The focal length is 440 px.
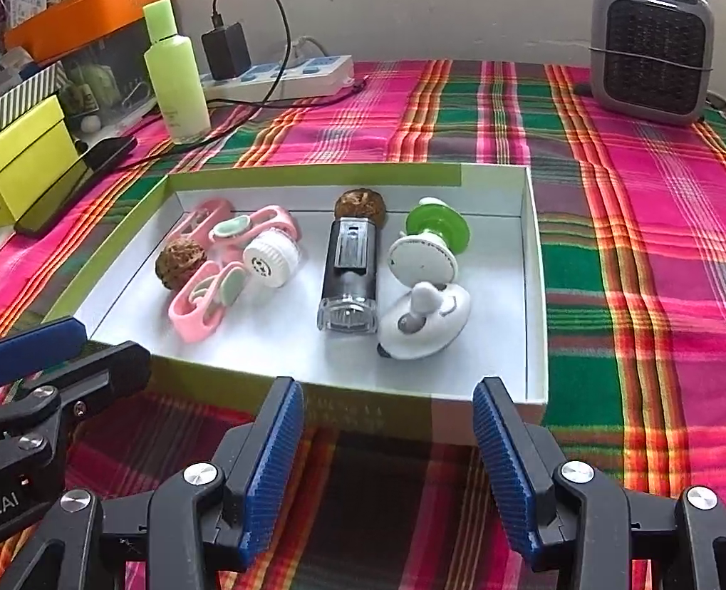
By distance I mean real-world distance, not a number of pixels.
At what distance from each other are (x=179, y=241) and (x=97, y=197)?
8.16 inches

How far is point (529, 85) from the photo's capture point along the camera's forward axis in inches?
15.73

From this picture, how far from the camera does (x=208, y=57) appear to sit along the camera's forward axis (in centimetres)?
45.9

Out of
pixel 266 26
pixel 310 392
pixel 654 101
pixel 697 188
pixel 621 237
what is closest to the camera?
pixel 310 392

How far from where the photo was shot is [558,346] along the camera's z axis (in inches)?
7.15

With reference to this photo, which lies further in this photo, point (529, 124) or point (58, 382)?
point (529, 124)

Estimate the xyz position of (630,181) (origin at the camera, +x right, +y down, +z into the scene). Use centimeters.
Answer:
(18.5, -7.8, 25.7)

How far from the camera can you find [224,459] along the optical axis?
3.39 inches

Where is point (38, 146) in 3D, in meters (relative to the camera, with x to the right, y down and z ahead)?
(-0.397, -0.174, 0.403)

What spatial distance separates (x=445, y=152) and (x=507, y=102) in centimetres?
13.0

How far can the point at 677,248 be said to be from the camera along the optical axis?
209mm

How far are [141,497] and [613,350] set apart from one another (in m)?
0.186

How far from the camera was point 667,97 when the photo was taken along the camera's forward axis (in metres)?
0.294

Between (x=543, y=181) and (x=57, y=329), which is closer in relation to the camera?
(x=57, y=329)

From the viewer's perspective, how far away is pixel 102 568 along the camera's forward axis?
0.059 m

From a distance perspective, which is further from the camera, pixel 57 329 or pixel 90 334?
pixel 90 334

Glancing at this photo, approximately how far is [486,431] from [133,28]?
71.2cm

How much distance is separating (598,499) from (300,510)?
11.5 cm

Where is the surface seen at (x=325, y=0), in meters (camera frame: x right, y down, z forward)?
(-0.060, -0.428, 0.535)

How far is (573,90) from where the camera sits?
0.380m

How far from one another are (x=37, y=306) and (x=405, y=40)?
561 millimetres

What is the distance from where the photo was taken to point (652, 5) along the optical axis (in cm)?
24.7

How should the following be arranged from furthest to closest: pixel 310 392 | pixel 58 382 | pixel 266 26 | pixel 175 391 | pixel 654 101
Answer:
pixel 266 26
pixel 654 101
pixel 175 391
pixel 310 392
pixel 58 382
